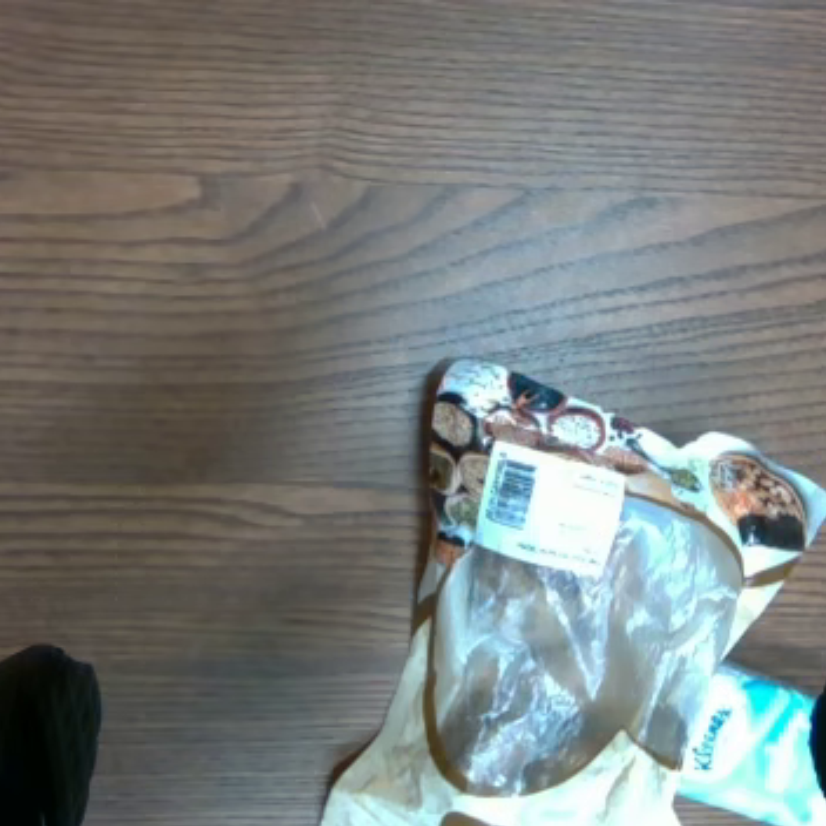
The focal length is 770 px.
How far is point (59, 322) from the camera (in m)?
0.296
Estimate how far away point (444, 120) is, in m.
0.308
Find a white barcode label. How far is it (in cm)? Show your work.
Position in the image: (552, 496)
Opposite edges: (484, 494), (616, 527)
Size in the image = sqrt((616 - 484)**2 + (527 - 494)**2) = 136 px
True size ~ 4.8 cm
Depth = focal length * true size / size in the image = 770 * 4.8 / 136 = 27.2 cm
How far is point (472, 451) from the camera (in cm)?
27.4
